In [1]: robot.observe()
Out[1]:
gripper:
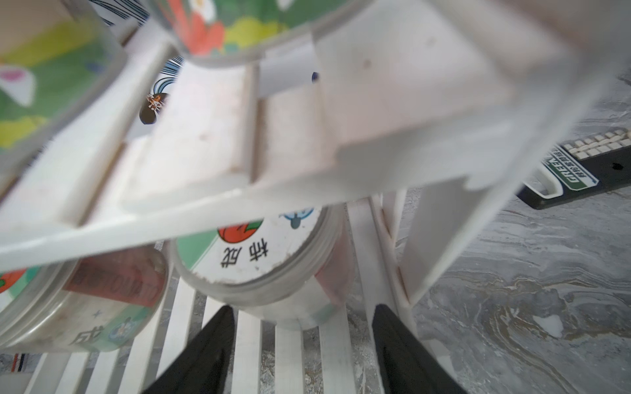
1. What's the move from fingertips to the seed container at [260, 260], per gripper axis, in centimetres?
1.6 centimeters to the left, then 3.6 centimeters up, then 0.6 centimeters back
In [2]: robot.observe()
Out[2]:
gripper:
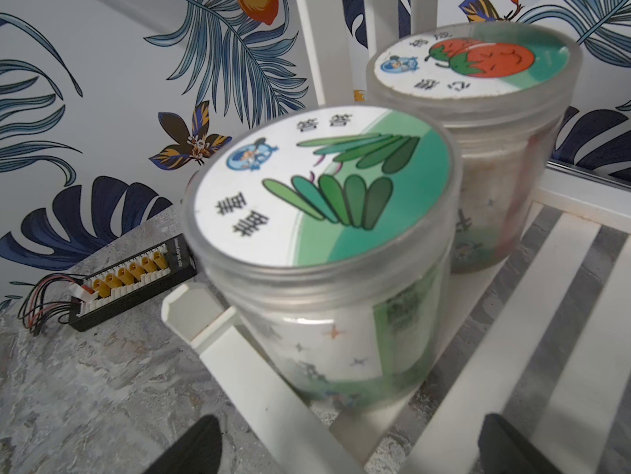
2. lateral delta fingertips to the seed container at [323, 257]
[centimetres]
0.8 centimeters to the left
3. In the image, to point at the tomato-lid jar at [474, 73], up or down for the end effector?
Up
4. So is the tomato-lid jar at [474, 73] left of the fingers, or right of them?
Right
